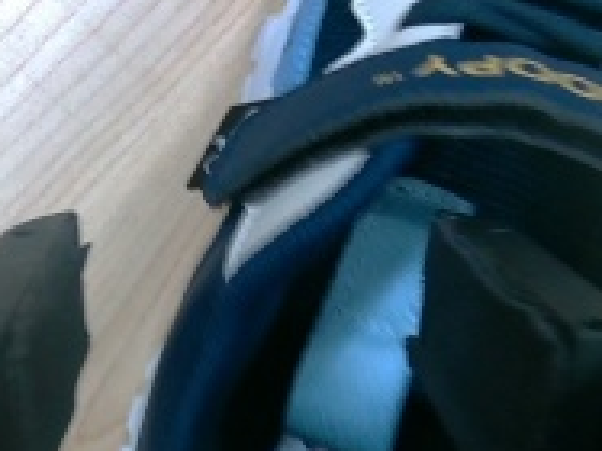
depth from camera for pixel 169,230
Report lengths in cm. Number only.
19.1
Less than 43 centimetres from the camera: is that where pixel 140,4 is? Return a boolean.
True
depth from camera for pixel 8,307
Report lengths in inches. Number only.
3.1
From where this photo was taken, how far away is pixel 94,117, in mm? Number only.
192
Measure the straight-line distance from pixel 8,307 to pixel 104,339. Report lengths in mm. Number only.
113
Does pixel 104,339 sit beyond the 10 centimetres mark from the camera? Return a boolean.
True
